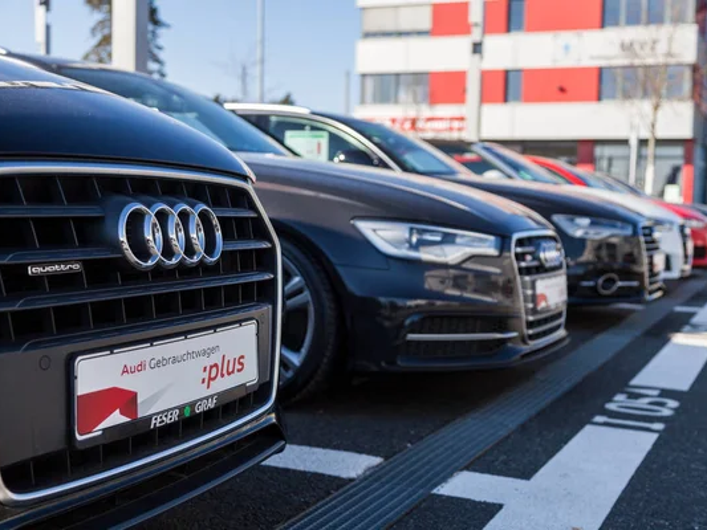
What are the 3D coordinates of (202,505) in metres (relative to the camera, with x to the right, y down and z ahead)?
(-0.46, 0.73, 2.65)

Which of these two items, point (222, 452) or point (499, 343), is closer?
point (222, 452)

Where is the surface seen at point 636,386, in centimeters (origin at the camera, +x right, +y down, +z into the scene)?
(145, 62, 446)

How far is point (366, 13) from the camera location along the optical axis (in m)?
41.4

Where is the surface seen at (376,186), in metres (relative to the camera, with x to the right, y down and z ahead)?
(0.10, -0.34, 3.75)

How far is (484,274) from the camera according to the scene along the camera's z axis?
11.8 ft

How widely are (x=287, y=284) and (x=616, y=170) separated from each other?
119 ft

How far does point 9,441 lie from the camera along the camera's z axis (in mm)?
1552

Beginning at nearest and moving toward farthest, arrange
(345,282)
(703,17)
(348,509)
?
(348,509) < (345,282) < (703,17)

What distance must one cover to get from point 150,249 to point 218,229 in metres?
0.27

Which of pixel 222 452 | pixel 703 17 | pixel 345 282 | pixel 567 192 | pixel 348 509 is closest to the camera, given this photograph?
pixel 222 452

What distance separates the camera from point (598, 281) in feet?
19.5

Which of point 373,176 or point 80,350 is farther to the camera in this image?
point 373,176

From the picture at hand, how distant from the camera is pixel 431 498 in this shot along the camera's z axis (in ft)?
9.01

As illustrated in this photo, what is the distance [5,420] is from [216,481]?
62cm

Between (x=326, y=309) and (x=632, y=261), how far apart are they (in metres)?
3.21

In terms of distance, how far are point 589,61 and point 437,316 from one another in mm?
35694

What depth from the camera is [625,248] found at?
19.7ft

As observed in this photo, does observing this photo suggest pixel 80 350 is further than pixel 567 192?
No

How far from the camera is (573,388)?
437 centimetres

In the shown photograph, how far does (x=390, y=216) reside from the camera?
3.60 meters

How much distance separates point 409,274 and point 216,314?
156 cm

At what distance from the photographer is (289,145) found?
5.62 meters
